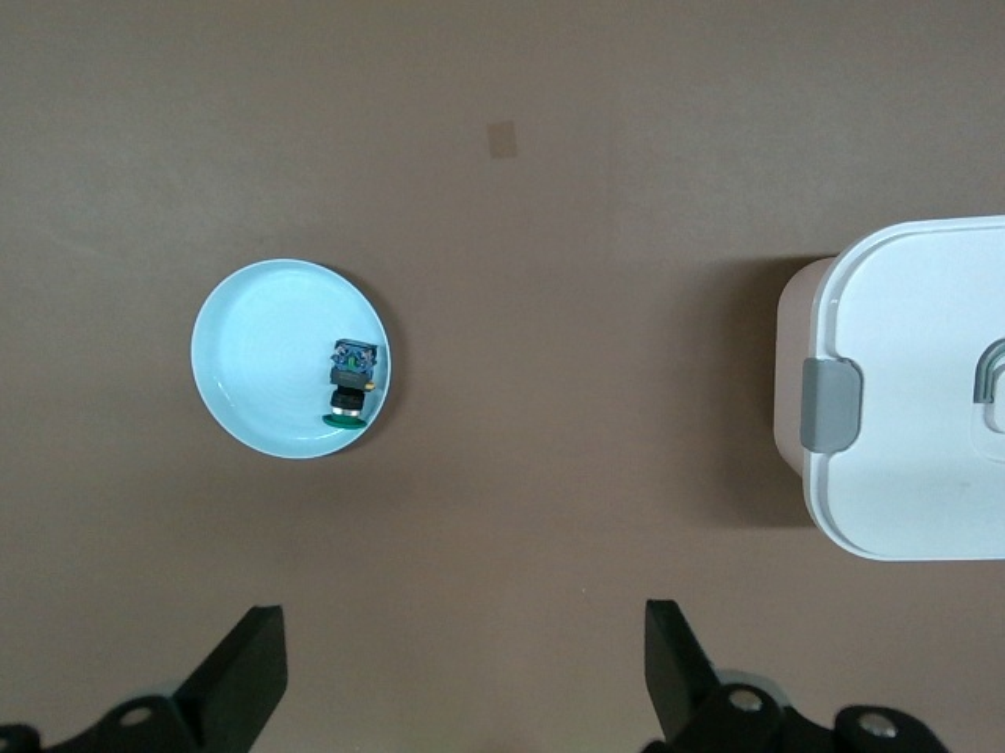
* **object width the plate at (270, 325):** 18.3 centimetres
* **depth at the plate at (270, 325):** 56.2 centimetres
